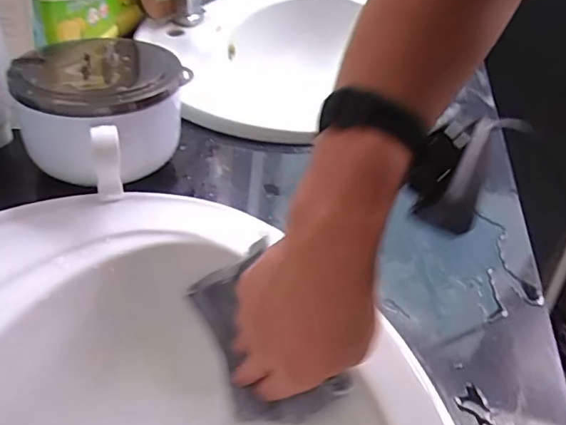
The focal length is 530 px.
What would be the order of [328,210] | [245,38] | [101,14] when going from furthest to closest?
1. [245,38]
2. [101,14]
3. [328,210]

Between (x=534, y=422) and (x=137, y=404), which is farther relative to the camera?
(x=137, y=404)

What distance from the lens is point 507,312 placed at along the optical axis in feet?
1.47

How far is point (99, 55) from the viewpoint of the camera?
460 millimetres

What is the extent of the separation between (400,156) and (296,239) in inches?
2.95

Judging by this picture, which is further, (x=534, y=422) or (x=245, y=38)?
(x=245, y=38)

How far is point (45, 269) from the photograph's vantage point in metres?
0.39

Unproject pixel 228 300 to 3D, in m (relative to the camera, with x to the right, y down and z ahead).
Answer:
(-0.045, 0.071, 0.424)

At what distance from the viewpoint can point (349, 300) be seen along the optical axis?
0.30 meters

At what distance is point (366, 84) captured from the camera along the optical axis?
318 millimetres

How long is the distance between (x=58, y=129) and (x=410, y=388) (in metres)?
0.33

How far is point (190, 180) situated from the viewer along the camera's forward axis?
0.53 metres

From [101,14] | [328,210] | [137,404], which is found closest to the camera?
[328,210]

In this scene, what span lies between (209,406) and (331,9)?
2.380 feet

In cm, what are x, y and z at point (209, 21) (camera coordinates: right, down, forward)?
(-11.7, -30.0, 80.9)

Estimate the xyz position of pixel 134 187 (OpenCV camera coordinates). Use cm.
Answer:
(-13.7, -2.3, 47.0)

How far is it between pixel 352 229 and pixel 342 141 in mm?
50

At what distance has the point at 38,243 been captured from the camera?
16.03 inches

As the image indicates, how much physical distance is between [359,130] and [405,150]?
2.9cm

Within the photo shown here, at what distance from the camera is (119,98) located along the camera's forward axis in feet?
1.38

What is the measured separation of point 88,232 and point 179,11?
0.48 meters

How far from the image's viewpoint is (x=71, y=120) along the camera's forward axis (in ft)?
1.36
